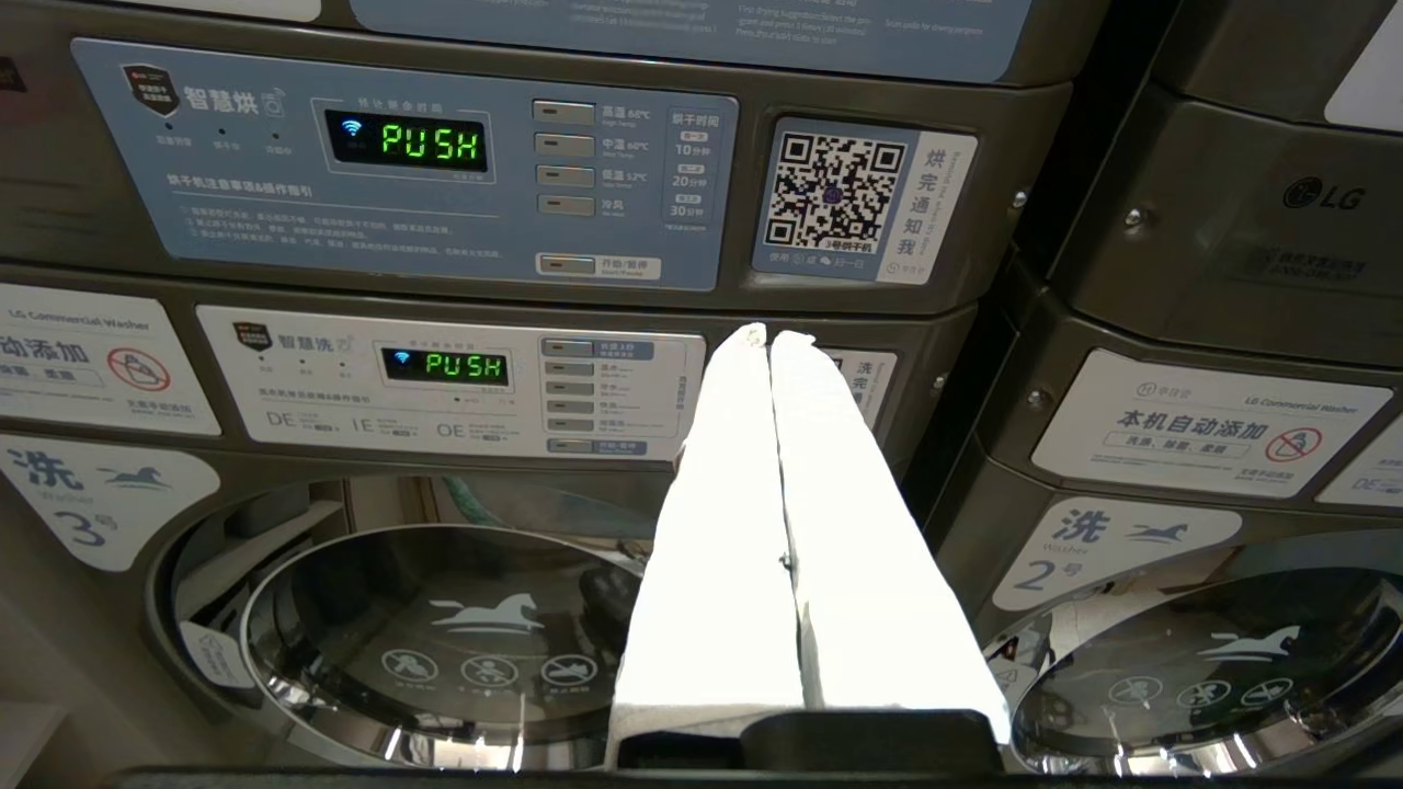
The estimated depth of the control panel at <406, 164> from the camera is 34 centimeters.
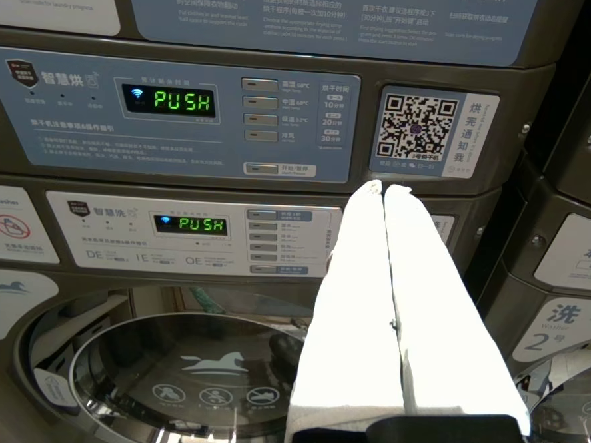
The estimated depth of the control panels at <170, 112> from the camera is 35 centimeters.
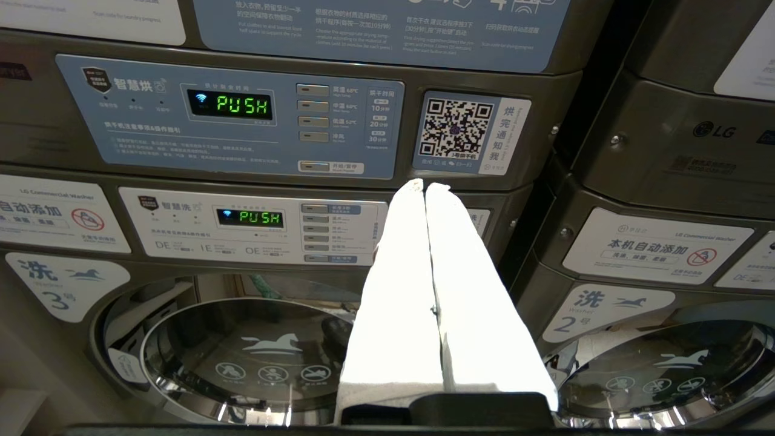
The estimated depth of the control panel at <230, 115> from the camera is 35 centimeters.
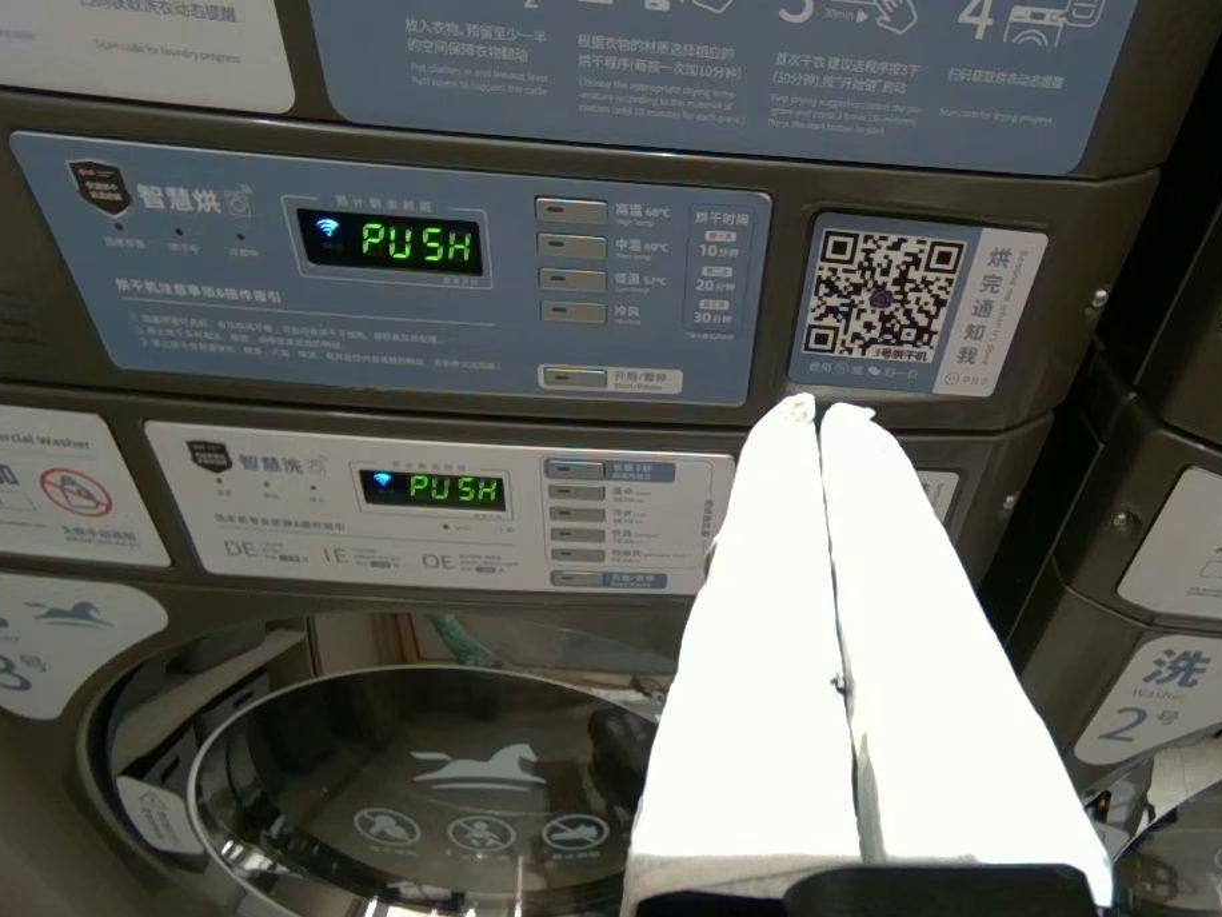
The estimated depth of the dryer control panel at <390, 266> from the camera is 36 centimeters.
